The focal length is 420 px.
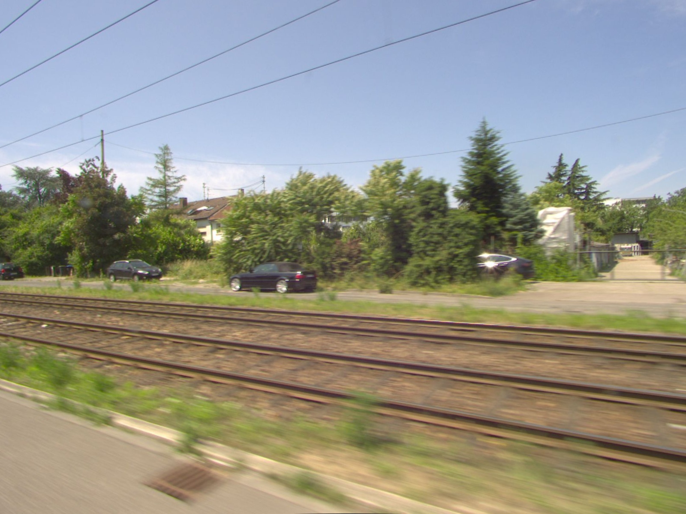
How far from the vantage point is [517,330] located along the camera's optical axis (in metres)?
8.21

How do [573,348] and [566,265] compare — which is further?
[566,265]

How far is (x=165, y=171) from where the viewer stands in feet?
159

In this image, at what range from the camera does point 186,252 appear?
46.4 metres

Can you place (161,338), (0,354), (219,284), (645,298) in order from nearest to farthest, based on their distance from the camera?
(0,354), (161,338), (645,298), (219,284)

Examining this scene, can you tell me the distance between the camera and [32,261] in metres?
38.0

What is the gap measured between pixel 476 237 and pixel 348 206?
6.51 metres

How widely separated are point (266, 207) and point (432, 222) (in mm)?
9371

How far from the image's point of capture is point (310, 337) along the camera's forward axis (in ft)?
26.4

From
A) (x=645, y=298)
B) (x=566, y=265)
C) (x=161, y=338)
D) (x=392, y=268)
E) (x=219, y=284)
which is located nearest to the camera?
(x=161, y=338)

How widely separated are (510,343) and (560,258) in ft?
54.3

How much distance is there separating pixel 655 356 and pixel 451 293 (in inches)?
421

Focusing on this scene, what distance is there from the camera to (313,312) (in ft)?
37.0

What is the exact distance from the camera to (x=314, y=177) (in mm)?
22586

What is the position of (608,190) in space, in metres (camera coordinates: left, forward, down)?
(-47.75, 75.49, -11.42)

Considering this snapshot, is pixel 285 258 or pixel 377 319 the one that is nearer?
pixel 377 319

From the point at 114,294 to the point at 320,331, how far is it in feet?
40.9

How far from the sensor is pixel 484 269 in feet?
61.7

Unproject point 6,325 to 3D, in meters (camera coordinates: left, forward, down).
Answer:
(8.54, 10.74, 1.67)

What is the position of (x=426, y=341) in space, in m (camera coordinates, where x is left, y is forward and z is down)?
(-1.51, 7.57, 1.47)

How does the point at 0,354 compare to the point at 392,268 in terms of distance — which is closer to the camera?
the point at 0,354

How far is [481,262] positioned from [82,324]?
14.4m

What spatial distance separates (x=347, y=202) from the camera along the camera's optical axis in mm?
20455
